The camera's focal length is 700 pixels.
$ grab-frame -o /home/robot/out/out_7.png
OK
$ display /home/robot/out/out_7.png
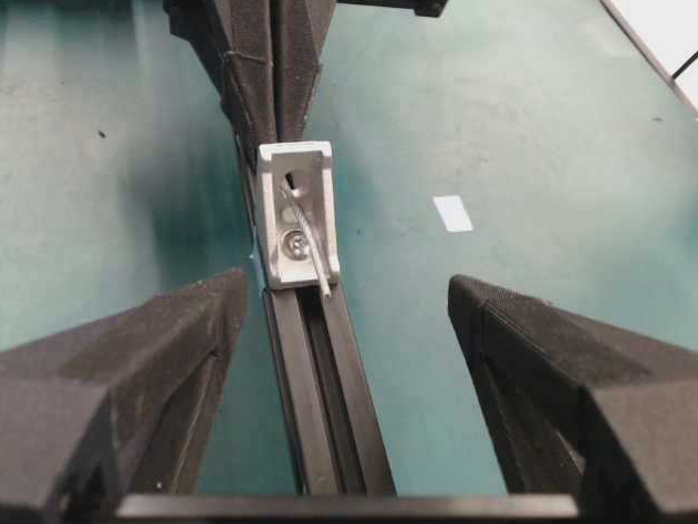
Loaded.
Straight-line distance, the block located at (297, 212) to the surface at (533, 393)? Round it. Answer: 10 cm
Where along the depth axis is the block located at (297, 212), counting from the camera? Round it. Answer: 19 cm
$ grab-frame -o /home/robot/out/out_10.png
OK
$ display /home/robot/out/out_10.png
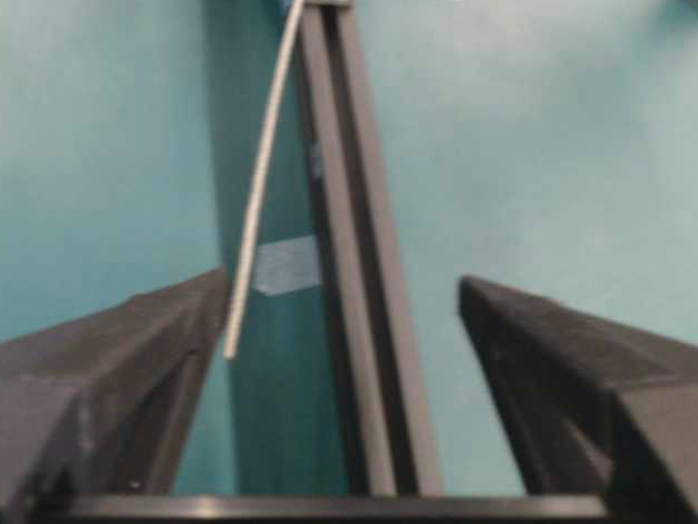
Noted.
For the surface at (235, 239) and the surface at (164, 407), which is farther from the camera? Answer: The surface at (235, 239)
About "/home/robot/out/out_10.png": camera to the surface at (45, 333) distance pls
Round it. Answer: 12 cm
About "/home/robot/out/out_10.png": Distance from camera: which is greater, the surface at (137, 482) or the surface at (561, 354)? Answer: The surface at (137, 482)
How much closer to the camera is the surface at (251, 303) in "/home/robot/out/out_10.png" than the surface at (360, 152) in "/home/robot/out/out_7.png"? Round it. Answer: 6 cm
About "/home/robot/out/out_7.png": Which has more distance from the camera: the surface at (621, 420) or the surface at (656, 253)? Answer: The surface at (656, 253)
